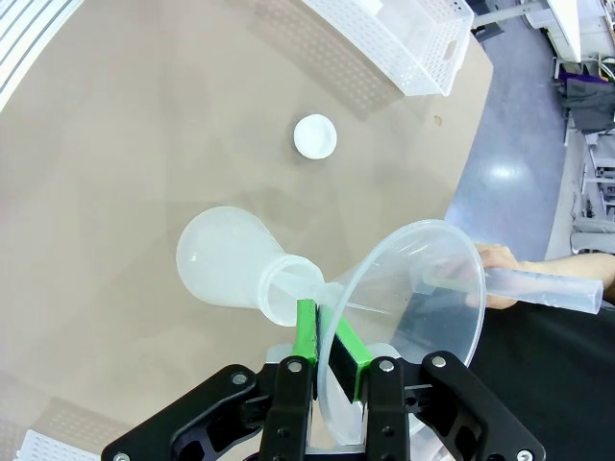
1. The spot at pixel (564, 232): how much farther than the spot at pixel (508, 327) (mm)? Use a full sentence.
The spot at pixel (564, 232) is farther from the camera than the spot at pixel (508, 327) by 2649 mm.
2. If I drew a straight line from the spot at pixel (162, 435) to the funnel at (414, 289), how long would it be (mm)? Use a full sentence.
The distance from the spot at pixel (162, 435) to the funnel at (414, 289) is 153 mm.
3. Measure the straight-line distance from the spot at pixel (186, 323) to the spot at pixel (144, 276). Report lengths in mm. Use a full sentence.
As the crow flies, the spot at pixel (186, 323) to the spot at pixel (144, 276) is 70 mm.
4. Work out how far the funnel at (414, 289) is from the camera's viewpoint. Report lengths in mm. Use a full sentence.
The camera sees the funnel at (414, 289) at a depth of 190 mm.
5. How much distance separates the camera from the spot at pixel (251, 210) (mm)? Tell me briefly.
The spot at pixel (251, 210) sits 382 mm from the camera.
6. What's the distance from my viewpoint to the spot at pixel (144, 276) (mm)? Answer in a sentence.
The distance from the camera to the spot at pixel (144, 276) comes out to 328 mm.
